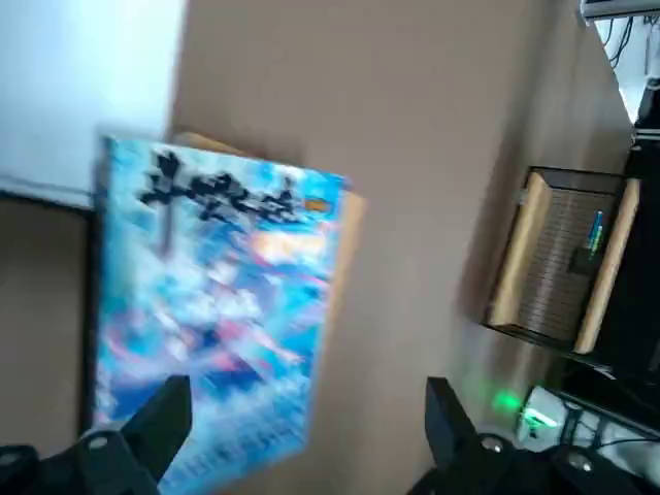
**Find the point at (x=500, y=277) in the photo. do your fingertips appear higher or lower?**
Lower.

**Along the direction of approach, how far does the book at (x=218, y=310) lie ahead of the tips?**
78 millimeters.

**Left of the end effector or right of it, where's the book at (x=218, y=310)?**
Left.

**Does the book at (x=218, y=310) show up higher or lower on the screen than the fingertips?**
Higher.

